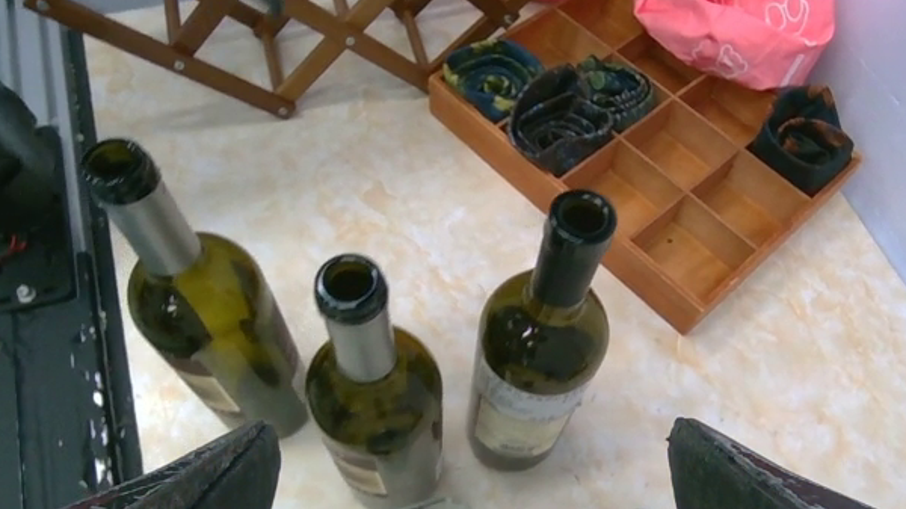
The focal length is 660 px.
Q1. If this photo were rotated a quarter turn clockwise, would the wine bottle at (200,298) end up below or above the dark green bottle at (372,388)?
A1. above

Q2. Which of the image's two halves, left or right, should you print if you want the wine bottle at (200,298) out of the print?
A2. right

